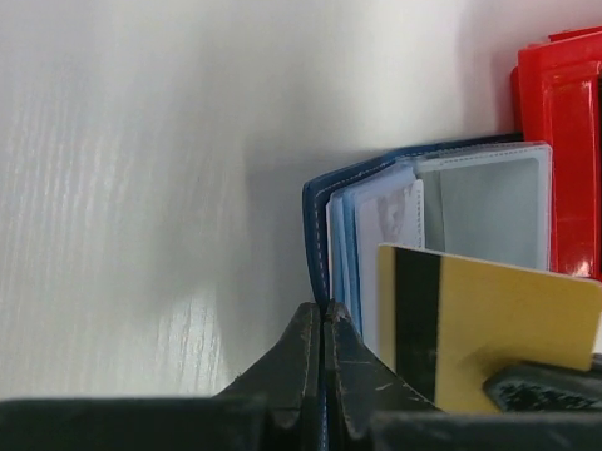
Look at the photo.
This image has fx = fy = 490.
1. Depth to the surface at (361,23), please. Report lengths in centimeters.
Roughly 18.1 centimeters from the viewpoint.
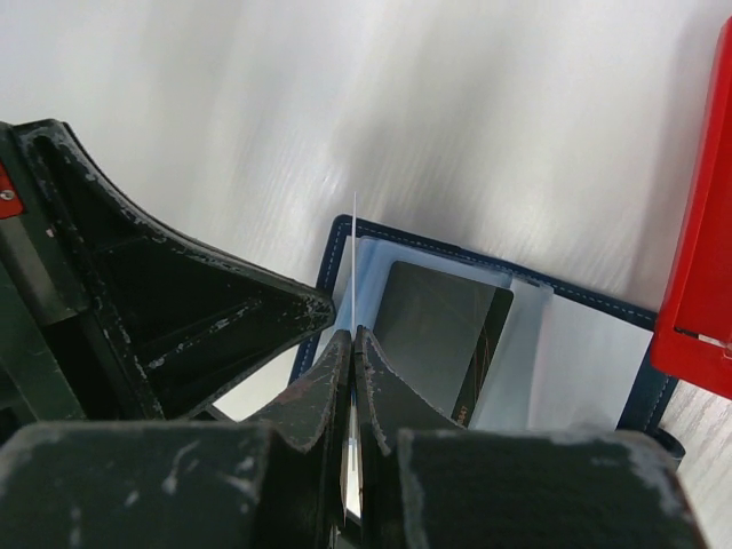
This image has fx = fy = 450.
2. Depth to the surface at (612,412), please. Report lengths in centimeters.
Roughly 19.0 centimeters from the viewpoint.
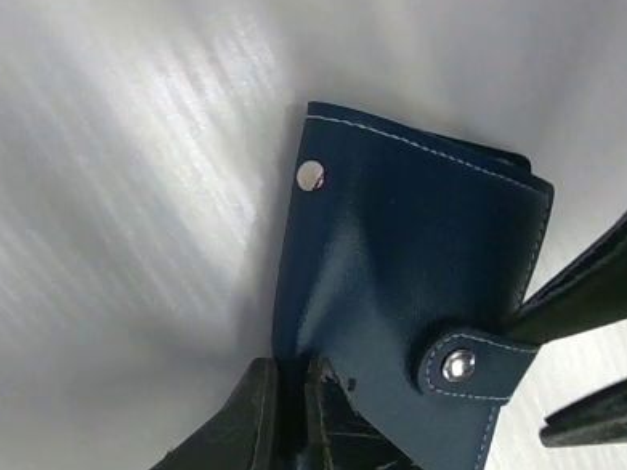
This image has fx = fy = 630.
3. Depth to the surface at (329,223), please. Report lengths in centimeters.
Roughly 14.2 centimeters from the viewpoint.
